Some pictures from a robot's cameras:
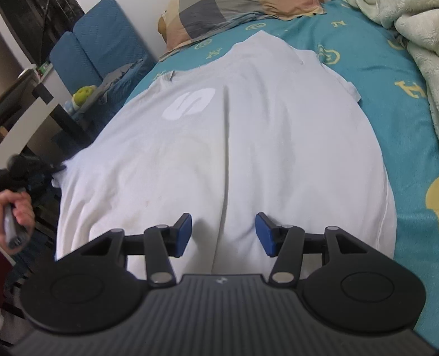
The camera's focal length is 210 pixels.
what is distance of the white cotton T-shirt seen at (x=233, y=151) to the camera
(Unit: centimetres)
The white cotton T-shirt seen at (x=233, y=151) sits 22.3 centimetres from the camera.
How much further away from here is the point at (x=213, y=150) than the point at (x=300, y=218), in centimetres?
The additional distance from the camera to the point at (x=213, y=150), beyond the point at (x=300, y=218), is 8.3 centimetres.
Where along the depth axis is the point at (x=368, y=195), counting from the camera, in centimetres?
The depth at the point at (x=368, y=195) is 12.9 centimetres.
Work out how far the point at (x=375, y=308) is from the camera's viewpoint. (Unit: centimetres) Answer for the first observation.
In camera coordinates, the point at (x=375, y=308) has a depth of 3.7 centimetres.
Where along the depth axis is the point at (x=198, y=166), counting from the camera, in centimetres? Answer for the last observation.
The estimated depth of the point at (x=198, y=166) from the camera is 22.6 centimetres.
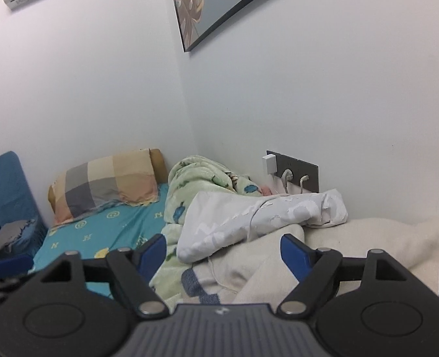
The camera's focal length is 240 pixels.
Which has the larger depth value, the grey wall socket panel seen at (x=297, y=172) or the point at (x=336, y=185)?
Comparing how far the grey wall socket panel seen at (x=297, y=172) and the point at (x=336, y=185) are from the camera, the farther is the grey wall socket panel seen at (x=297, y=172).
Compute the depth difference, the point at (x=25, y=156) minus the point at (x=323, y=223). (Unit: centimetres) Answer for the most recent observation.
The additional distance from the camera to the point at (x=25, y=156), beyond the point at (x=323, y=223), is 96.1 centimetres.
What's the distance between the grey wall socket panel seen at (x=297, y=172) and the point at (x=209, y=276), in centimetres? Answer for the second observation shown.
The grey wall socket panel seen at (x=297, y=172) and the point at (x=209, y=276) are 43.9 centimetres apart.
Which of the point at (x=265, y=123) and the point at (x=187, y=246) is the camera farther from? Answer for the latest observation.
Between the point at (x=265, y=123) and the point at (x=187, y=246), the more distant from the lens is the point at (x=265, y=123).
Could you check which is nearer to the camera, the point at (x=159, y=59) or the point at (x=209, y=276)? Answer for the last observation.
When the point at (x=159, y=59) and the point at (x=209, y=276) are compared by distance to the camera, the closer is the point at (x=209, y=276).
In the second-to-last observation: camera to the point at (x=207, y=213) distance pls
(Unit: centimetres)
By my estimate, the point at (x=207, y=213) is 18.4 centimetres from the camera.
